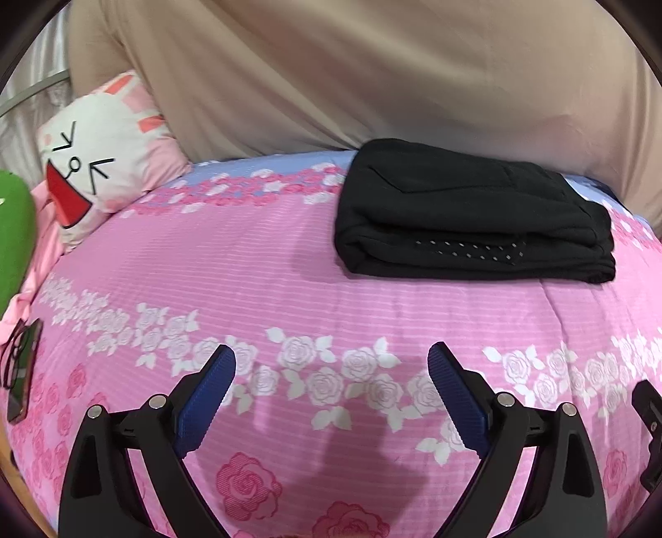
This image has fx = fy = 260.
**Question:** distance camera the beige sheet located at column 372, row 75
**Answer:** That's 28.5 centimetres.

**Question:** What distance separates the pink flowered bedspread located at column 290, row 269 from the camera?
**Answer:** Looks like 21.8 centimetres.

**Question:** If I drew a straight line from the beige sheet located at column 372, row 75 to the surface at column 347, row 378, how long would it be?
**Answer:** I'd say 38.6 centimetres.

